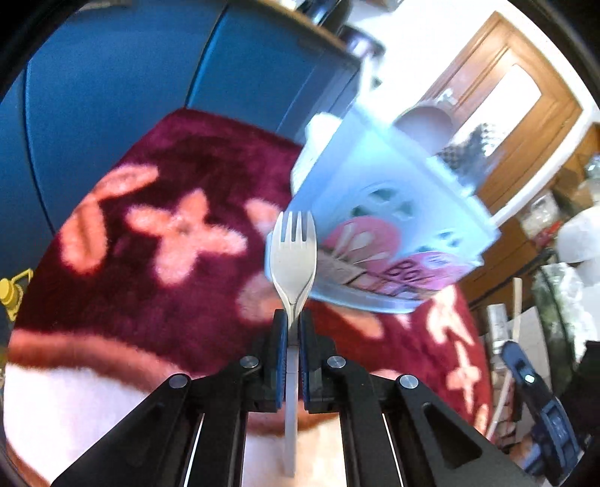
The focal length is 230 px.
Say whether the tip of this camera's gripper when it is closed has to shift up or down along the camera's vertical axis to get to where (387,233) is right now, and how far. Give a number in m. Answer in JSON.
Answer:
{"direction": "up", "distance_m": 0.049}

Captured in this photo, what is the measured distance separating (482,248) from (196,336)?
0.734ft

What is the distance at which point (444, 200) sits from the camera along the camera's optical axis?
0.110 metres

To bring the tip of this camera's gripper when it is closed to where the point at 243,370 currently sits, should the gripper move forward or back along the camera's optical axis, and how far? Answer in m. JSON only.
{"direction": "back", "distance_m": 0.057}

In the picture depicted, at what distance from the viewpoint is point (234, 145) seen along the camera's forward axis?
0.896ft

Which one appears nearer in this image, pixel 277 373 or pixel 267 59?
pixel 277 373

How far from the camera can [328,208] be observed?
0.428 ft

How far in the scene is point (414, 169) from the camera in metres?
0.098

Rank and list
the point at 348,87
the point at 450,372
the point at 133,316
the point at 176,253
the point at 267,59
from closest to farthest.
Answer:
the point at 133,316, the point at 176,253, the point at 450,372, the point at 267,59, the point at 348,87

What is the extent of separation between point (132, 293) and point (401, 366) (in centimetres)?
22.8

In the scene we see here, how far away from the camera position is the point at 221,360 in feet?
0.407

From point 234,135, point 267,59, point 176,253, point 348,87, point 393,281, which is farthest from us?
point 348,87

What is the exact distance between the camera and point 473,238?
0.135 m

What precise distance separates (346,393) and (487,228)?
15.3 centimetres

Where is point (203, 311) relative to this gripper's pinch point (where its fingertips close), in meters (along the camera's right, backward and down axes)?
(-0.059, -0.009, 0.000)

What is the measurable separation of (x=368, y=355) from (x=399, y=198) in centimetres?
13.2

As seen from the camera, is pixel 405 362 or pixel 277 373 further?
pixel 405 362

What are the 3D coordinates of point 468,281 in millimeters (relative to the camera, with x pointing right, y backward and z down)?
(994, -1057, 145)

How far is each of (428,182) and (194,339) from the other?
0.521 feet

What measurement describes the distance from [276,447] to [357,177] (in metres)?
0.160

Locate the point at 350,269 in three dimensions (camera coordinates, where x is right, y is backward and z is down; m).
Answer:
(0.039, -0.161, 0.009)

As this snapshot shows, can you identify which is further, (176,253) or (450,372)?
(450,372)

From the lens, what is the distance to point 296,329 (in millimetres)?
114

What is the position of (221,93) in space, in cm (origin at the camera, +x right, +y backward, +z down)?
(-19.2, -46.9, -42.1)

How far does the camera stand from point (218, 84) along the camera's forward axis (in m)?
0.433

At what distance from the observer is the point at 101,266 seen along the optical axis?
11.6 centimetres

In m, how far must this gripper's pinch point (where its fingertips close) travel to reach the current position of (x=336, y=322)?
0.068
